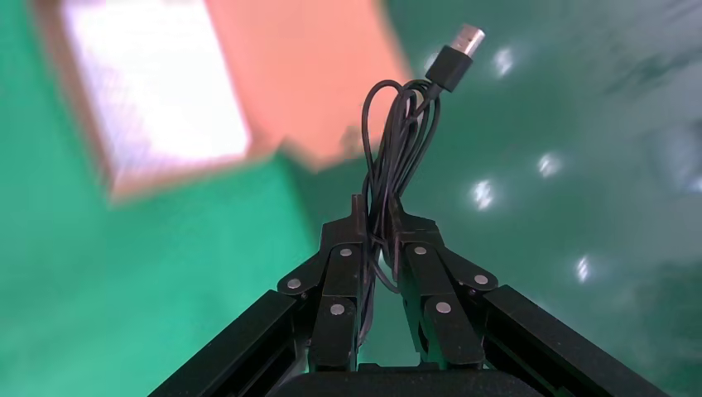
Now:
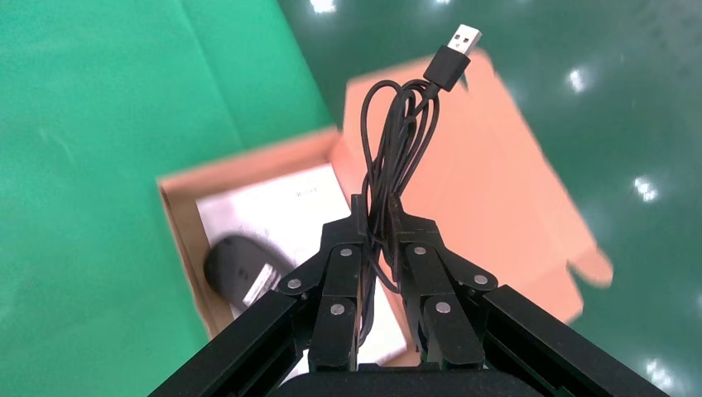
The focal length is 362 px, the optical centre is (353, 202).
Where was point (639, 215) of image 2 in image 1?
[487, 107]
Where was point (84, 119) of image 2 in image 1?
out of view
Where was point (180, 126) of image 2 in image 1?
out of view
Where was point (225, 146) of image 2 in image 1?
out of view
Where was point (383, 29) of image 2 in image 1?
out of view
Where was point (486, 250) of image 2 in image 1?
[343, 85]
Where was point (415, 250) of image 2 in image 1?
on the gripper
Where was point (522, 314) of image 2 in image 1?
on the gripper
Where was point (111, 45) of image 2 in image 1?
out of view
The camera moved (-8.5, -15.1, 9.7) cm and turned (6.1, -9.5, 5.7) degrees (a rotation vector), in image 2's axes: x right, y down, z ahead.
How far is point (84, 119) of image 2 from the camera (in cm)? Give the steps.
Match in image 1: out of view, so can't triangulate
Depth by eye ≈ 34.6 cm
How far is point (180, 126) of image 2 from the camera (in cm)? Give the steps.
Match in image 1: out of view, so can't triangulate
Depth by eye ≈ 37.5 cm
